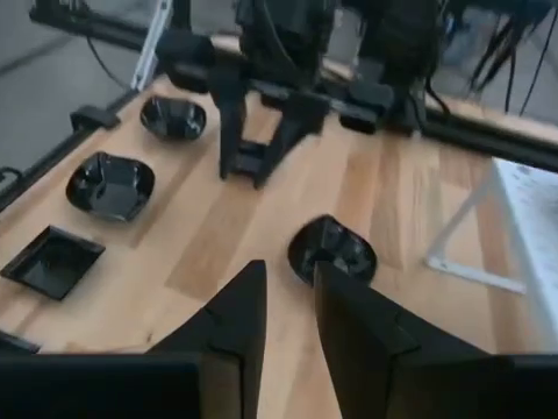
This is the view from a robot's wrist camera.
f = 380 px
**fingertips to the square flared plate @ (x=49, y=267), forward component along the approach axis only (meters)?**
0.197 m more.

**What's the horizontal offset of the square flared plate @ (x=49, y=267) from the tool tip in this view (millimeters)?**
For the square flared plate @ (x=49, y=267): 194 mm left.

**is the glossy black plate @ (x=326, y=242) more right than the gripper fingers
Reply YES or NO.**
YES

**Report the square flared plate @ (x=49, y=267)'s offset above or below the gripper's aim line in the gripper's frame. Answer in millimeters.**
For the arm to point straight at the square flared plate @ (x=49, y=267), its up/down shift in gripper coordinates is 108 mm down.

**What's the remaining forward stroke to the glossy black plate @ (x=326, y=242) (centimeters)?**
Roughly 24.3 cm ahead of the tips.

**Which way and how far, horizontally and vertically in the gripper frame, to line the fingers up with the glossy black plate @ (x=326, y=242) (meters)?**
The alignment correction needed for the glossy black plate @ (x=326, y=242) in the gripper's own frame is 0.059 m right and 0.105 m down.

